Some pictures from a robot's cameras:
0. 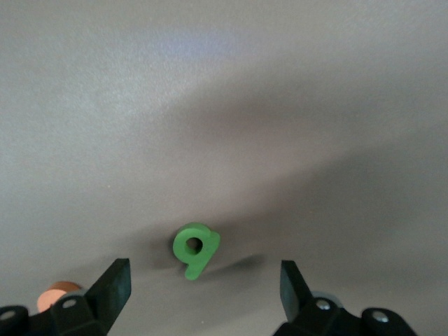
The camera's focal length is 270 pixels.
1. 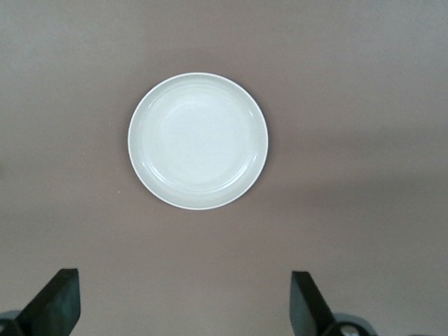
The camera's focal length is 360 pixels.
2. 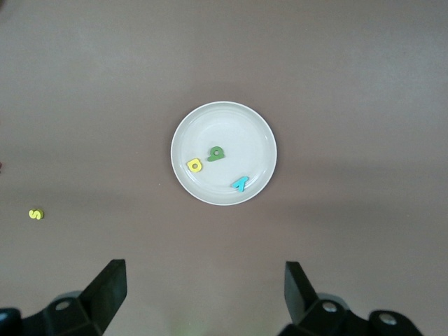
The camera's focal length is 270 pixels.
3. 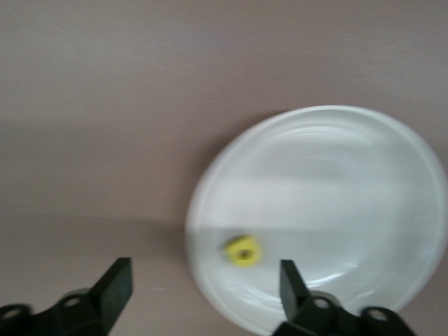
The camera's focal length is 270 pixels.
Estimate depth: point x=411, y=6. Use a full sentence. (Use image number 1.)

In camera coordinates, point x=411, y=6 has a depth of 0.492m.

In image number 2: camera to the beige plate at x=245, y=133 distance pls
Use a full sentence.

The estimated depth of the beige plate at x=245, y=133 from the camera is 0.514m.

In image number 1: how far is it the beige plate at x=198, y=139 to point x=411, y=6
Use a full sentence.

The straight-line distance between the beige plate at x=198, y=139 and point x=411, y=6 is 0.349m.

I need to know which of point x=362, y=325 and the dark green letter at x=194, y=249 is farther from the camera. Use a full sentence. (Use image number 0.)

Depth comparison of point x=362, y=325 and the dark green letter at x=194, y=249: the farther is the dark green letter at x=194, y=249.

